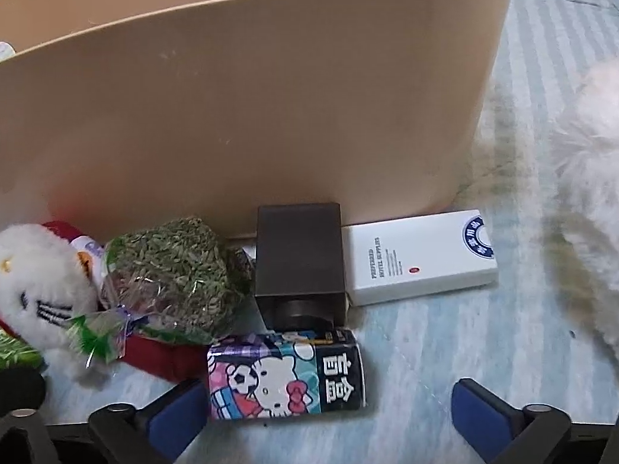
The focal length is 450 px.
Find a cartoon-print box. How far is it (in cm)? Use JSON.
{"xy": [287, 382], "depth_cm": 14.0}
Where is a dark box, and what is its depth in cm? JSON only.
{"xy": [300, 260], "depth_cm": 15.7}
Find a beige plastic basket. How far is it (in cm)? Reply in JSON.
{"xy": [230, 93], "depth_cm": 12.5}
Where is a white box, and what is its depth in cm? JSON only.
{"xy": [420, 260], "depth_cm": 16.8}
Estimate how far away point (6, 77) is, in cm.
10.5
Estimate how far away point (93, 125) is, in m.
0.128
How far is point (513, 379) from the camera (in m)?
0.156
